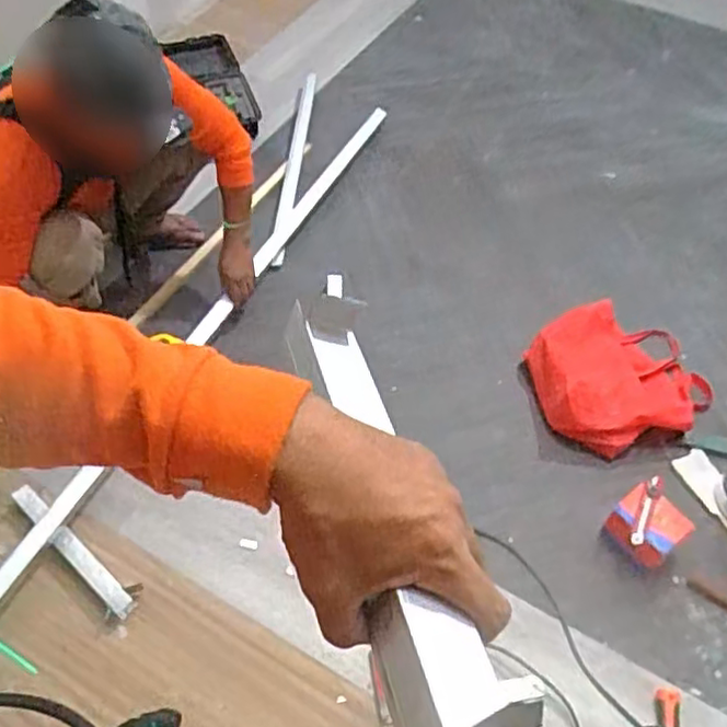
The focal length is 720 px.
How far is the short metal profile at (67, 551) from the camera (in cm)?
143.9
